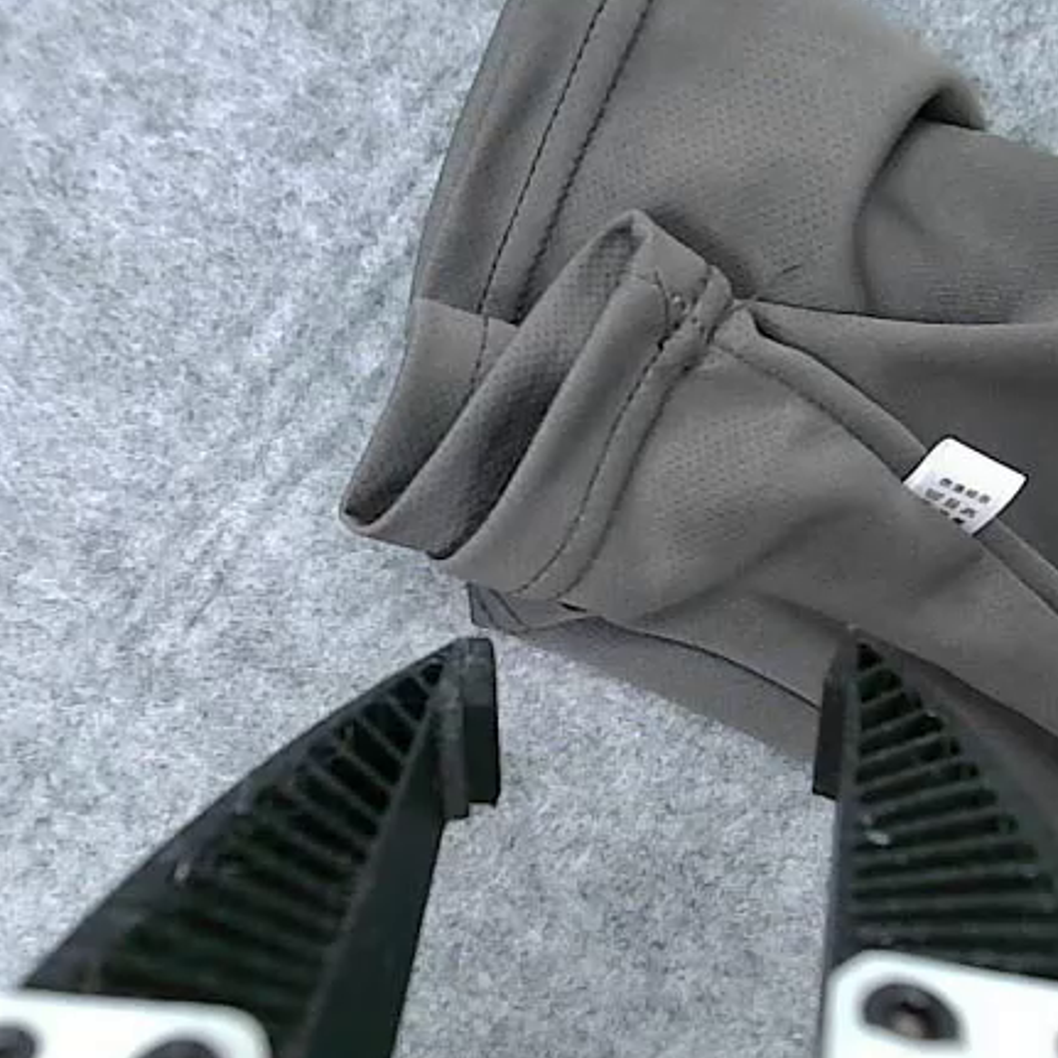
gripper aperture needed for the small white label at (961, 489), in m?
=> The small white label at (961, 489): about 0.011 m.
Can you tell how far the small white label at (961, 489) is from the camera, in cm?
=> Roughly 18.4 cm from the viewpoint.
